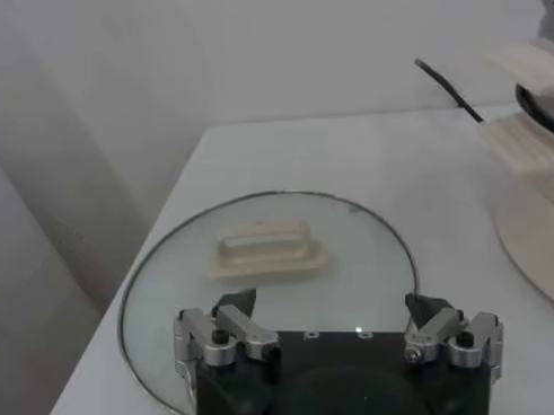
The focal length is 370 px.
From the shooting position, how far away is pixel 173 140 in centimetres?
68.9

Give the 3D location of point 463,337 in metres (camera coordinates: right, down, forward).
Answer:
(0.077, 0.054, 0.147)

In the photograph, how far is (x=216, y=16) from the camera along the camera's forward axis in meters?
0.564

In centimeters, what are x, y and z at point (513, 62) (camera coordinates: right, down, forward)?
(16.6, -10.2, 24.4)

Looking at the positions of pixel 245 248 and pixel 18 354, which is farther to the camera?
pixel 18 354

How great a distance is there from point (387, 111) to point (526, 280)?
390 mm

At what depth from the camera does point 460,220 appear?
1.309 ft

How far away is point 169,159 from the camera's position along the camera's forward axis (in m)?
0.713

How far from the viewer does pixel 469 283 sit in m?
0.330

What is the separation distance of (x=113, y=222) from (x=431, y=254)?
26.35 inches

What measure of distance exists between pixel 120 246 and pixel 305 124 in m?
0.505

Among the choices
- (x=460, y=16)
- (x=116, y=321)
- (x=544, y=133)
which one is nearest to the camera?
(x=544, y=133)

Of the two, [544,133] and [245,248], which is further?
[245,248]

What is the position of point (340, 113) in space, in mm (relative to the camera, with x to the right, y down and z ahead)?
(111, -164, 640)

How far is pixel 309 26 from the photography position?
562 millimetres

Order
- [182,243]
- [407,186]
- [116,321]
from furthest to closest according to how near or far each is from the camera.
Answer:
[407,186] > [182,243] > [116,321]

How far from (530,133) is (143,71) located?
56.3 centimetres

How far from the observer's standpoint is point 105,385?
0.305m

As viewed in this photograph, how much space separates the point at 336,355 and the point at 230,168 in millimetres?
420

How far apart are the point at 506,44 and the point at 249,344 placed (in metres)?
0.629

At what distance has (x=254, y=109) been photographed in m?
0.647

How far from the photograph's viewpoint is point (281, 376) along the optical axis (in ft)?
0.447

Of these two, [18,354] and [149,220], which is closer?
[18,354]
